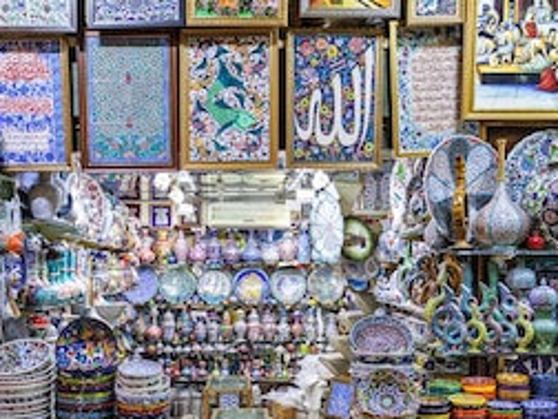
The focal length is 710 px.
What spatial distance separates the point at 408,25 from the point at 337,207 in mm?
4502

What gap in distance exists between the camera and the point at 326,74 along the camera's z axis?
332 centimetres

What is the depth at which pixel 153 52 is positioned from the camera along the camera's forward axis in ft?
10.9

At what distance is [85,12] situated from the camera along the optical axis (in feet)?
10.9

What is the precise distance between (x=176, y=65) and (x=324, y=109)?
0.70 meters

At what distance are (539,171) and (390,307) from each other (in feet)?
9.64

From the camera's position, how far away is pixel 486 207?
3.08 meters

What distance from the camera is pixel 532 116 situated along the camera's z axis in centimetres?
324

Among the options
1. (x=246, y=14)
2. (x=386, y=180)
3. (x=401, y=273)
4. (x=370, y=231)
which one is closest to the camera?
(x=246, y=14)

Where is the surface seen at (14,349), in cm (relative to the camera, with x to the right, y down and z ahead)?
(-120, 64, 318)

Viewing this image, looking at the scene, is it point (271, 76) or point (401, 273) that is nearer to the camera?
point (271, 76)

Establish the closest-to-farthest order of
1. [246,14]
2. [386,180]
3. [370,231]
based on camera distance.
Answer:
[246,14] < [386,180] < [370,231]

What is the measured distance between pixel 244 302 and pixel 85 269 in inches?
111

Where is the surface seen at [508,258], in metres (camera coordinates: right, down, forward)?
(1.03, 0.23, 3.22)

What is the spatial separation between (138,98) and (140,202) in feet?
16.5

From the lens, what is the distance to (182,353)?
25.8 ft

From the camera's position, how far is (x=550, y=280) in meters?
3.20

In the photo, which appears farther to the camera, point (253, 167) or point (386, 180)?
point (386, 180)

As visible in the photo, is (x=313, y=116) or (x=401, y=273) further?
(x=401, y=273)

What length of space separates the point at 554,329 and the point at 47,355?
224 cm

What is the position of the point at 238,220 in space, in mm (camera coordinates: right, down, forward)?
(-452, 141, 7899)

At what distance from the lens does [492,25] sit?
3226 mm

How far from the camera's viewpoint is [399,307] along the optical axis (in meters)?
5.19
